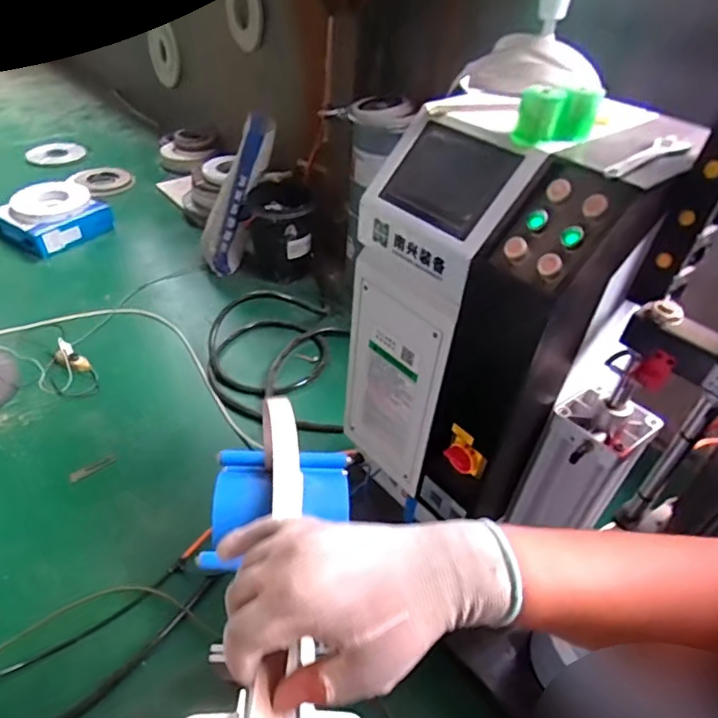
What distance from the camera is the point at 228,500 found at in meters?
0.709

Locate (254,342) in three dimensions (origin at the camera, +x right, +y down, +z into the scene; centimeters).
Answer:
(-46.1, -6.0, 241.8)

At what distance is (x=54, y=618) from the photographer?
123.0cm

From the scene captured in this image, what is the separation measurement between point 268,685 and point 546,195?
0.761 metres

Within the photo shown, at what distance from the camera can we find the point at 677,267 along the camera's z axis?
0.894 meters

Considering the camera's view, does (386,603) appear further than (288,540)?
No

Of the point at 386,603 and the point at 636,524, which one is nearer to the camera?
the point at 386,603

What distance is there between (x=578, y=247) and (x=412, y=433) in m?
0.496

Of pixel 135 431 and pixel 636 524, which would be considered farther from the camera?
pixel 135 431

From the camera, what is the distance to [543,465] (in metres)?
1.081

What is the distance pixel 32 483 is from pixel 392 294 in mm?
1460

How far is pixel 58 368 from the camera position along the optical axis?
2131 millimetres

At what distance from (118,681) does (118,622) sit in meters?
0.144

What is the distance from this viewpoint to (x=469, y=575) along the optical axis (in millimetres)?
296

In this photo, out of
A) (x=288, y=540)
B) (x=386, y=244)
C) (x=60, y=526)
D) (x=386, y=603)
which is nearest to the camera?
(x=386, y=603)

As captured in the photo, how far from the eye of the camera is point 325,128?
8.733 feet

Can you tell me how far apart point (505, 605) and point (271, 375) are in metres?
1.889

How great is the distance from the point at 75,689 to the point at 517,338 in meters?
1.280

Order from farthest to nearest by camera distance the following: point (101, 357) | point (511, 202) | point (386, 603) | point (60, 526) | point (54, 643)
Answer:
point (101, 357) → point (60, 526) → point (54, 643) → point (511, 202) → point (386, 603)

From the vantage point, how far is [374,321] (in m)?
1.114

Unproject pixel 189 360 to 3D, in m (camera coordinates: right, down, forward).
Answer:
(-0.708, 0.015, 2.264)

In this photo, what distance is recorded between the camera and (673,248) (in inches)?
35.12

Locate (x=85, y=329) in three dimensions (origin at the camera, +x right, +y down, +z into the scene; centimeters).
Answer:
(-117.0, -11.6, 231.9)
